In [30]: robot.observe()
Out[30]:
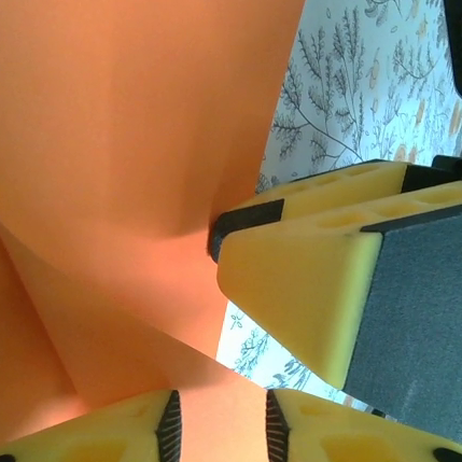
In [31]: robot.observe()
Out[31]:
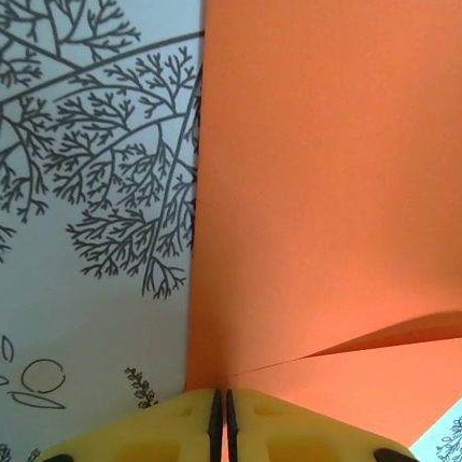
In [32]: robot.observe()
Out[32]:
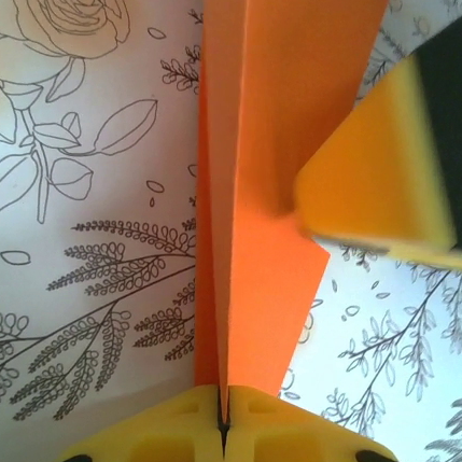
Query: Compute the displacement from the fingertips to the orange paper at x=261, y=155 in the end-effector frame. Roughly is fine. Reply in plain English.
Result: Move 1cm right, 5cm up and 4cm forward.
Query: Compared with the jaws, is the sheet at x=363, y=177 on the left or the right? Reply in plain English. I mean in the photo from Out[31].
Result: Right, I think.
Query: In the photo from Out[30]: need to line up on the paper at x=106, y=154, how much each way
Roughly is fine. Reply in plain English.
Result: Correction is 3cm left and 5cm up.
